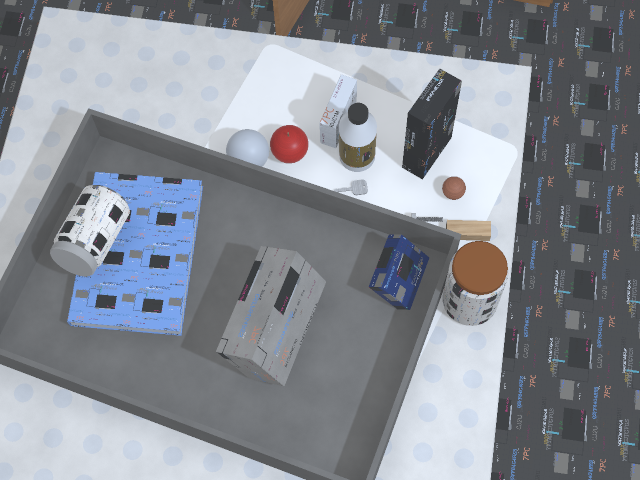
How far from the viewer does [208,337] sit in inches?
68.30

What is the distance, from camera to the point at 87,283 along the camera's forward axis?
1748 mm

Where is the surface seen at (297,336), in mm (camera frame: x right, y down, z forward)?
(-32, 138, 1688)

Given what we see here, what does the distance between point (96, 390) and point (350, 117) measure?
20.88 inches

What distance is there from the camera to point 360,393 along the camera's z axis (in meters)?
1.699

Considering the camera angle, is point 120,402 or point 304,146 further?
point 304,146

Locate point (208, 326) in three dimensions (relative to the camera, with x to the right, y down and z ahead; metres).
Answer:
(-0.165, 0.128, 1.741)

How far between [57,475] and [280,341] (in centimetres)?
36.9

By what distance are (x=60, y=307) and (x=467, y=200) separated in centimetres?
63.8

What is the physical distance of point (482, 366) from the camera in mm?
1714

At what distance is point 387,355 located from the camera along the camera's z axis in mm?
1719

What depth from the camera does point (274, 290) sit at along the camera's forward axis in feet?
5.398

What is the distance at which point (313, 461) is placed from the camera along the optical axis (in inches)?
65.46

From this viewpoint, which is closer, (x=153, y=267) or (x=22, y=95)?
(x=153, y=267)

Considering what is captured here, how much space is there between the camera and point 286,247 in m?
1.787

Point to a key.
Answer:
[355,187]

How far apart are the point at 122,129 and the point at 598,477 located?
1345mm
